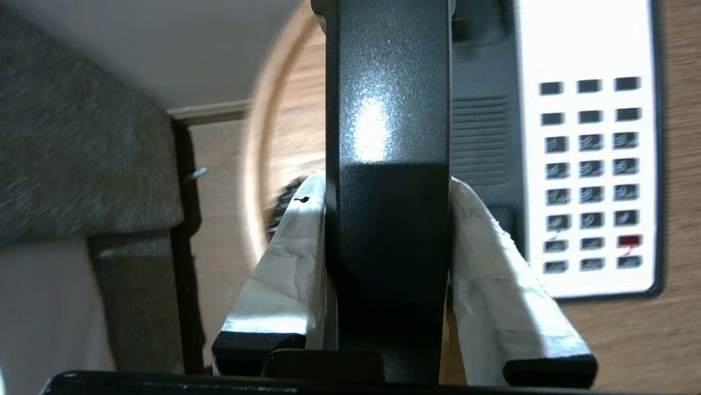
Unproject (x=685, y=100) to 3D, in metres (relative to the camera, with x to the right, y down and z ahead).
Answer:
(0.242, -0.074, 0.254)

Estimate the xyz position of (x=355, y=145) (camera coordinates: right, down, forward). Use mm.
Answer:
(1, -15, 91)

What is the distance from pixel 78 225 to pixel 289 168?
35.5 cm

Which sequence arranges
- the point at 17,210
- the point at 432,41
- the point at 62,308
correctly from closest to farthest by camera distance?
1. the point at 432,41
2. the point at 17,210
3. the point at 62,308

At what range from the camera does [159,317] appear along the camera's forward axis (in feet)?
2.099

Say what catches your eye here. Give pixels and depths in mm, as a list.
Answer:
- black handset [386, 136]: 90 mm

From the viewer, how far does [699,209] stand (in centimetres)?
24.9

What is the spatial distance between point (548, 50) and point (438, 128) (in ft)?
0.584

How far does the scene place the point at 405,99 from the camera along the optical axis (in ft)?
0.291

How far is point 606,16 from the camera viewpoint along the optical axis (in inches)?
8.96

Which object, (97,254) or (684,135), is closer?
(684,135)

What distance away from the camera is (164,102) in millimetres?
735

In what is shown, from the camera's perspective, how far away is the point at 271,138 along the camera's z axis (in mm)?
249

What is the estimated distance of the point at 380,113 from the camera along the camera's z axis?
0.294 ft

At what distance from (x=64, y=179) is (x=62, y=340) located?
7.60 inches

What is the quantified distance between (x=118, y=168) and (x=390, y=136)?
569mm

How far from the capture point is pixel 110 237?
0.535m

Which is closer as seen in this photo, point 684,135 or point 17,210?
point 684,135
